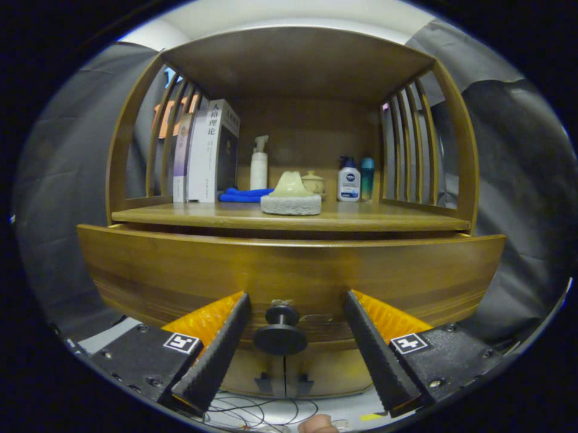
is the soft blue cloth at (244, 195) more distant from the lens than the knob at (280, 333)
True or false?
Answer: true
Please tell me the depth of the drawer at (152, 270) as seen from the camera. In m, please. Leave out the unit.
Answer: 0.140
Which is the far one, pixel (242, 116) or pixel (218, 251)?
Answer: pixel (242, 116)
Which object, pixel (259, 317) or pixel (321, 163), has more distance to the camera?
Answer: pixel (321, 163)
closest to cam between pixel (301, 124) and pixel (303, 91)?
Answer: pixel (303, 91)
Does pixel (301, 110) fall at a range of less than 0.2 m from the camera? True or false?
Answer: false
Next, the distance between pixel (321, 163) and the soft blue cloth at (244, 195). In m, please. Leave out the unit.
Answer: 0.278
